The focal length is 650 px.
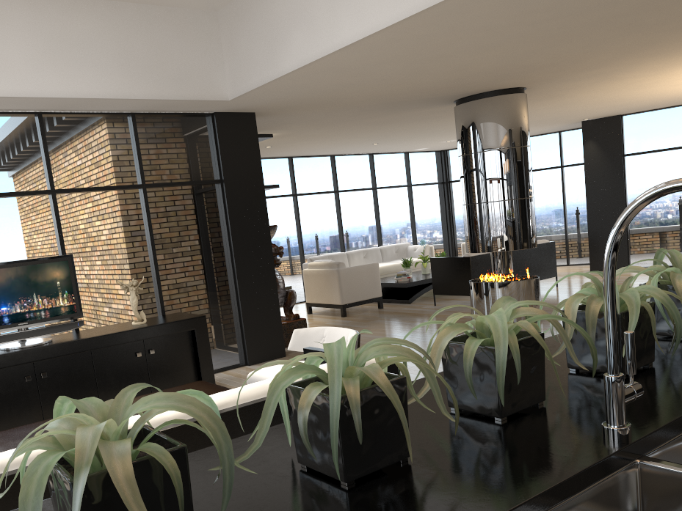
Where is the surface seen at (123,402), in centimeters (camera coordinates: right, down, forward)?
(-30, 20, 88)

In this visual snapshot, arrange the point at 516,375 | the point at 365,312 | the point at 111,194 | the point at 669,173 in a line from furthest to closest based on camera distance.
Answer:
1. the point at 669,173
2. the point at 365,312
3. the point at 111,194
4. the point at 516,375

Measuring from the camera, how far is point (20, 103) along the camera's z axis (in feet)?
18.1

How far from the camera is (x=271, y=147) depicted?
416 inches

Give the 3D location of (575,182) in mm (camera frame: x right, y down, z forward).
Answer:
(4739, -1472, 13334)

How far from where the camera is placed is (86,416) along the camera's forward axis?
82 cm

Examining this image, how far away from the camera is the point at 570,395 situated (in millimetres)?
1335

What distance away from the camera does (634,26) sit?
538 centimetres

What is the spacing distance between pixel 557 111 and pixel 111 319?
7.30m

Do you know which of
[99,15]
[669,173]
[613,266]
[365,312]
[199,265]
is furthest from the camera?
[669,173]

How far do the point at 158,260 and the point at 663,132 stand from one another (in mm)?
9065

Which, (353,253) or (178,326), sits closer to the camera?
(178,326)

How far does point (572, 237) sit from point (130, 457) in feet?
44.8

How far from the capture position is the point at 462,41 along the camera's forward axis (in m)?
5.20

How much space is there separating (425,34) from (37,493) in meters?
4.69

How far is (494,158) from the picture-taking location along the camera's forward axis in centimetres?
766

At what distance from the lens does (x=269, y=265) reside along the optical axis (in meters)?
7.27

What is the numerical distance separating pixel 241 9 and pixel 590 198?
8.15 meters

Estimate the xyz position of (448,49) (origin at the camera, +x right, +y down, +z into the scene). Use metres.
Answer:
(0.86, -1.65, 5.40)

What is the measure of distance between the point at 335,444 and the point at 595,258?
39.6 ft

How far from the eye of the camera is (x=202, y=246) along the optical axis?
272 inches

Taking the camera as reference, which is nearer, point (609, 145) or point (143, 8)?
point (143, 8)
